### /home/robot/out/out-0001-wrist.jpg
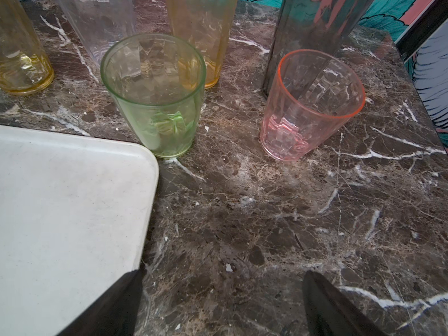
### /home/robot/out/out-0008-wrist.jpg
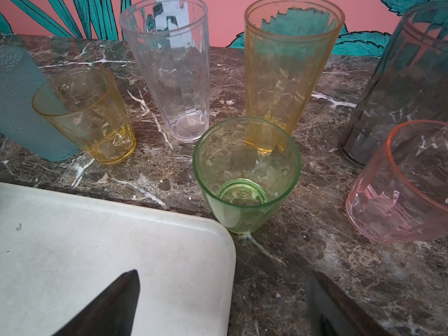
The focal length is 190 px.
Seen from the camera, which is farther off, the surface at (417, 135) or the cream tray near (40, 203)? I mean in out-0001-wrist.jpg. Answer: The farther one is the surface at (417, 135).
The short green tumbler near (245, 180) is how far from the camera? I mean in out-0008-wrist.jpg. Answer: Maybe 23.7 cm.
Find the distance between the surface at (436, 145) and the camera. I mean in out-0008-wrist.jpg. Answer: Maybe 17.0 cm.
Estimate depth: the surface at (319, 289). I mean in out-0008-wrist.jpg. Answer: Maybe 7.5 cm.
